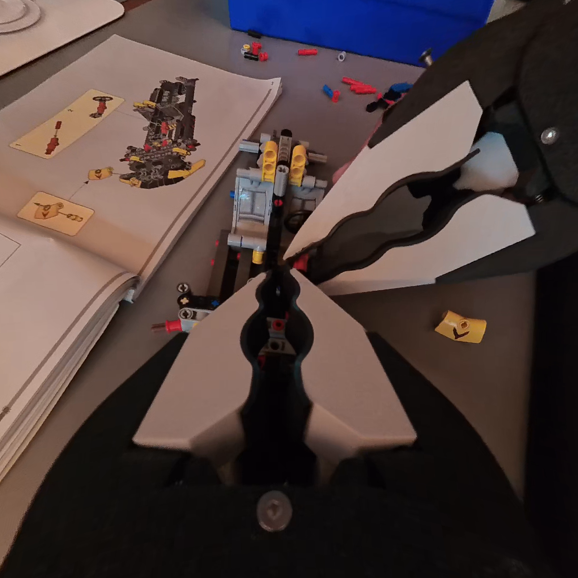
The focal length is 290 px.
the spot at column 533, row 393 camera range (mm): 178
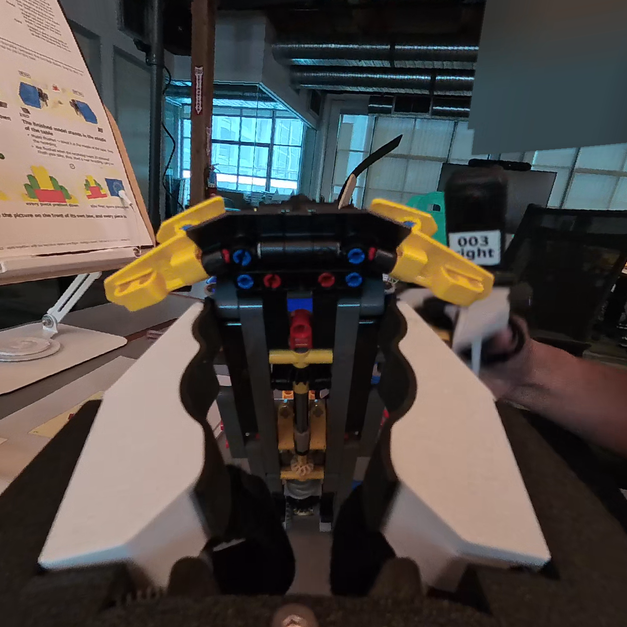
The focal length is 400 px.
the stand at pixel column 20, row 346 camera range (mm): 499
